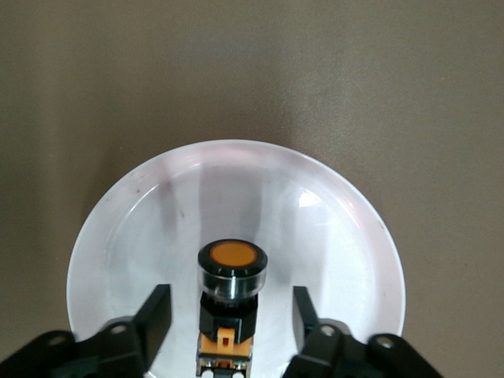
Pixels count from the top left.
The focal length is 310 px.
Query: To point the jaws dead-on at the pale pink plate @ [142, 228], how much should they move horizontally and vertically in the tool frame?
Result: left by 2.1 inches, up by 1.4 inches
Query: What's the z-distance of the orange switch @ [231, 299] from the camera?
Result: approximately 5.5 inches
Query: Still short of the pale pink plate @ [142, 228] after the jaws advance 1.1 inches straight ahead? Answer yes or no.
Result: no
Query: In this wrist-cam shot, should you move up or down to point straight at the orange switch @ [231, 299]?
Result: up
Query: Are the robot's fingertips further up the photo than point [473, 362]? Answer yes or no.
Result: yes
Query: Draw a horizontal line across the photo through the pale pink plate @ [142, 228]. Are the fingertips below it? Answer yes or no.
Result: yes
